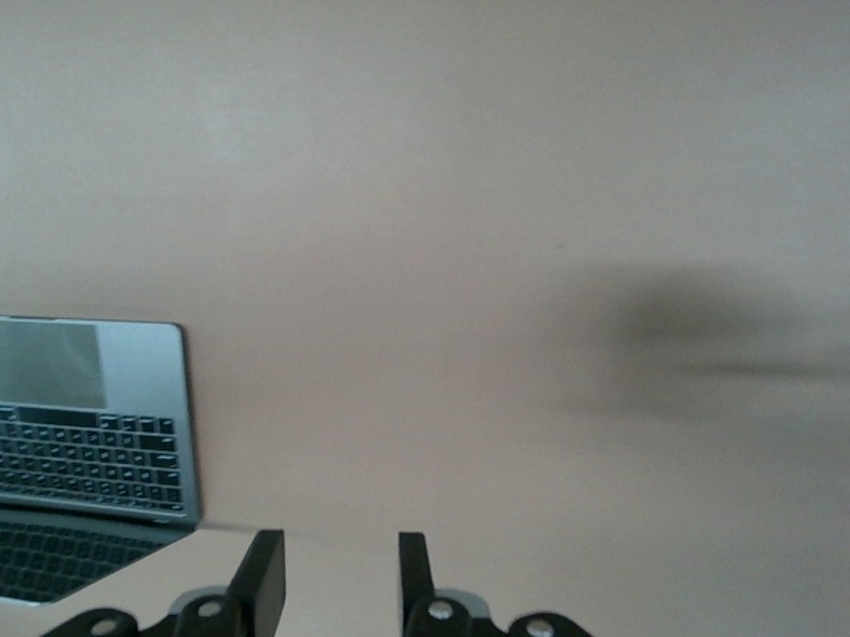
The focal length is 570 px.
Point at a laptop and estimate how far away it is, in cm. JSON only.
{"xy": [59, 414], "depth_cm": 56.6}
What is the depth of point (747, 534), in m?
0.49
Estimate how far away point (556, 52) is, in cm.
41.6
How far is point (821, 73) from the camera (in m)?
0.39
